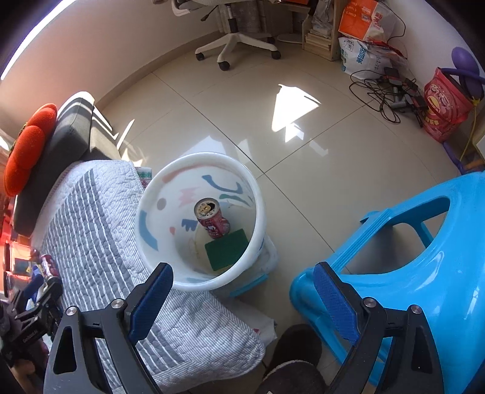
To grasp the red can seen at (212, 219), the gripper must open about 4.2 cm.
The distance from the camera to the green sponge seen at (227, 249) comes out to 35.8 cm.
The distance separating the red can seen at (212, 219) and the white patterned bin seen at (145, 230) is roughly 11.5 cm.
The red can seen at (212, 219) has a depth from the camera of 31.9 cm.
From the lens, the white patterned bin seen at (145, 230) is about 25.1 cm away.
